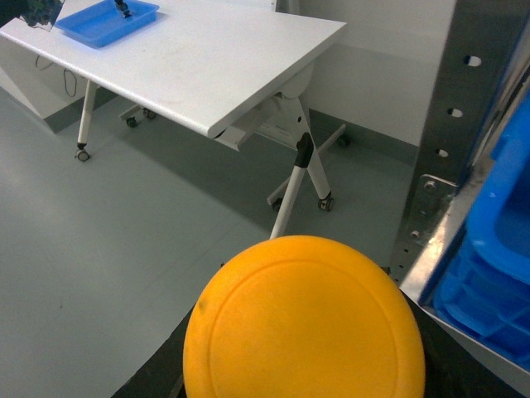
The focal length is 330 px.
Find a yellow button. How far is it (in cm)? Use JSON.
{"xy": [301, 324], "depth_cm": 6.3}
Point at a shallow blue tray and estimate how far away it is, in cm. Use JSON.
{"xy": [107, 20], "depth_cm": 111.9}
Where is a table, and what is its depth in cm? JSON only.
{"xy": [199, 66], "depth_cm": 78.0}
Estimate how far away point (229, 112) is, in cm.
63.9
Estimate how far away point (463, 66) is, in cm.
27.5
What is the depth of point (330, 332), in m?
0.063
